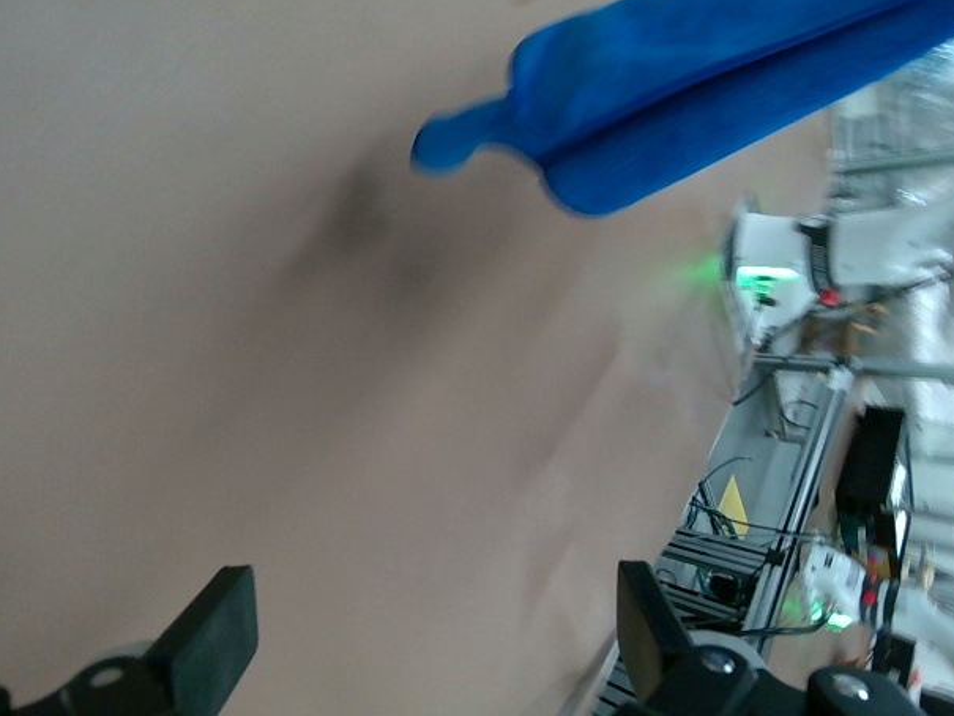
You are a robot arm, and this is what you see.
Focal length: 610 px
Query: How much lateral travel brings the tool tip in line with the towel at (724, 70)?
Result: Right 12.7 centimetres.
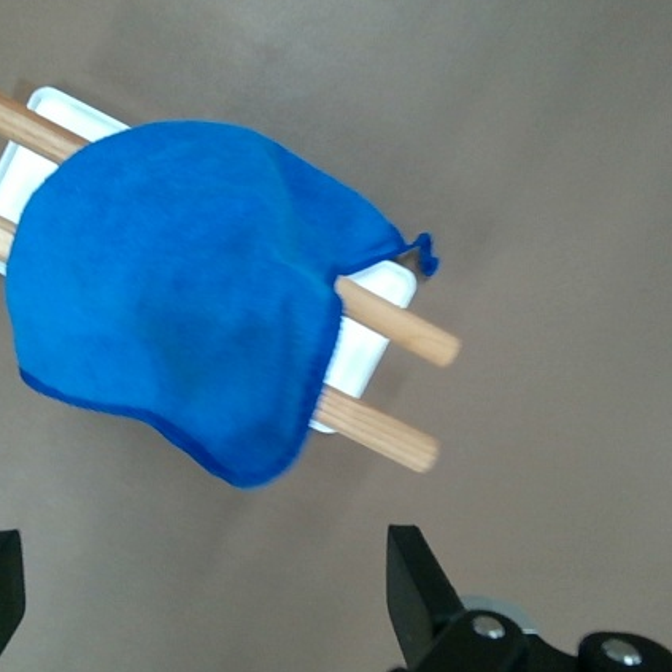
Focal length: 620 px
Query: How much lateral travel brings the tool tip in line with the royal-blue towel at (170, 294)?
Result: Left 1.4 centimetres.
